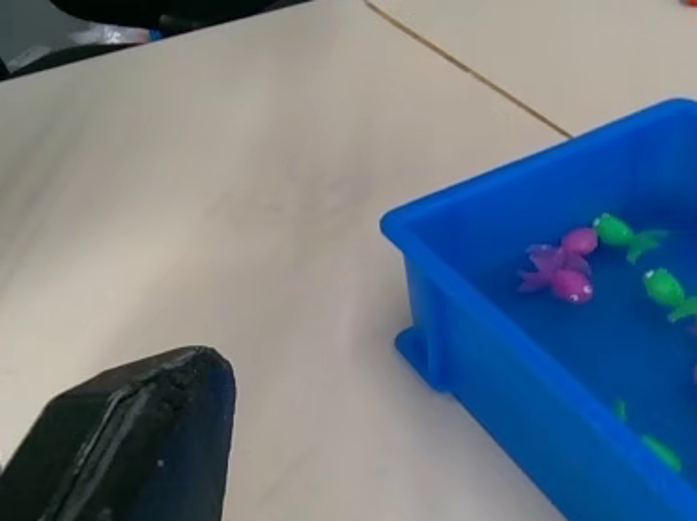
The spot at pixel 251,275 sits 425mm from the camera.
Measured in 3D, the distance from the spot at pixel 251,275 to the spot at pixel 354,178 is 109mm.
From where the picture was taken, the spot at pixel 354,178 is about 492mm away.
The distance separating the spot at pixel 615,146 and the spot at pixel 324,183 is roughly 202mm.
